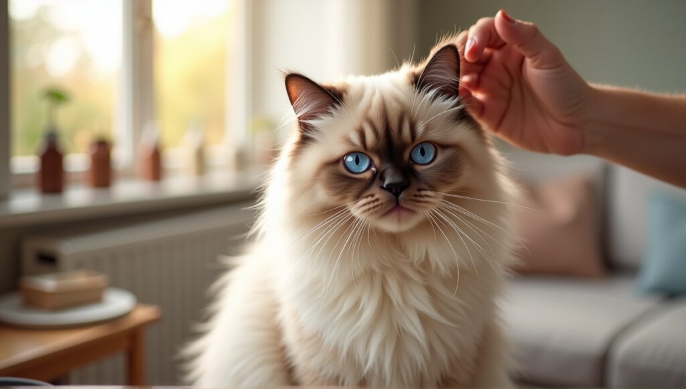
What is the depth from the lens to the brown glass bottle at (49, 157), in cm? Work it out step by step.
Edges: (51, 129), (51, 194)
True size across the view ≈ 25.6 cm
Size in the image = 194 - 129 = 65 px
Focal length ≈ 600 px
Depth = focal length · true size / size in the image = 600 · 25.6 / 65 = 236.3 cm
